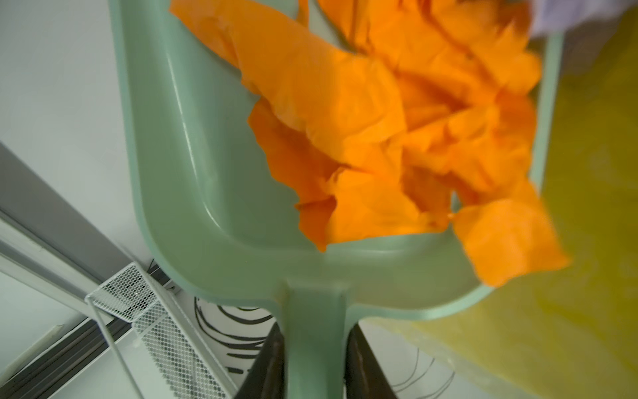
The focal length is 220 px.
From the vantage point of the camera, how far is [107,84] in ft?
0.751

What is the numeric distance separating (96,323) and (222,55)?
0.364m

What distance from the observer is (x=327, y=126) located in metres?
0.077

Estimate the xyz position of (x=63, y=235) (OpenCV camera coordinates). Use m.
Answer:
(-0.273, 0.033, 0.240)

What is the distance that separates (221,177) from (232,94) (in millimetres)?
39

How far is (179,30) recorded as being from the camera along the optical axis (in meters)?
0.102

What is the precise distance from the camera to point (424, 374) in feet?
0.882

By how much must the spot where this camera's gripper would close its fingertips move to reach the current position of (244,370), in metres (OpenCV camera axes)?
(-0.087, 0.140, 0.177)

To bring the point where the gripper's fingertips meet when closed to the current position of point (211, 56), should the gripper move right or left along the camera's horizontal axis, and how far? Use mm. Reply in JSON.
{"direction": "left", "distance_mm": 49}

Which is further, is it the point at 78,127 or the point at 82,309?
the point at 82,309

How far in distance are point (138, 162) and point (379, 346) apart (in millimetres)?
314

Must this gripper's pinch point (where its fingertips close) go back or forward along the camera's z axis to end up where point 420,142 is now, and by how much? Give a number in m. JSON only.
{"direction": "back", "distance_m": 0.019}

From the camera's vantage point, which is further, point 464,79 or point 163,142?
point 163,142

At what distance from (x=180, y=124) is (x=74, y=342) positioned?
0.343m

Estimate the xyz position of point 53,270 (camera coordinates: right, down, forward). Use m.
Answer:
(-0.258, 0.062, 0.218)

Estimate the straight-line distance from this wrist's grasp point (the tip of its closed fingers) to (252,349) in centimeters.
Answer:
24.6

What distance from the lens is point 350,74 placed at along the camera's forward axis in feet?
0.248

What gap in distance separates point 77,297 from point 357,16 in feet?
1.155

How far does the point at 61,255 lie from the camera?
0.733 feet

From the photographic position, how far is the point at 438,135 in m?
0.073

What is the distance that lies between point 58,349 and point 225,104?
1.227 feet

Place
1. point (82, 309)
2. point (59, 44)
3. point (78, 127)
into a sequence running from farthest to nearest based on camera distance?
1. point (82, 309)
2. point (78, 127)
3. point (59, 44)

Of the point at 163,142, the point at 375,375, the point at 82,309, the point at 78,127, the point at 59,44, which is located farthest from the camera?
the point at 82,309

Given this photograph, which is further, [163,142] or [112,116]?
[112,116]

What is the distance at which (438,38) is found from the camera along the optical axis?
73 mm

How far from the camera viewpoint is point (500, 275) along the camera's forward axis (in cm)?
6.6

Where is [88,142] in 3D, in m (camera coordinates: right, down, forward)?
(-0.242, -0.060, 0.237)
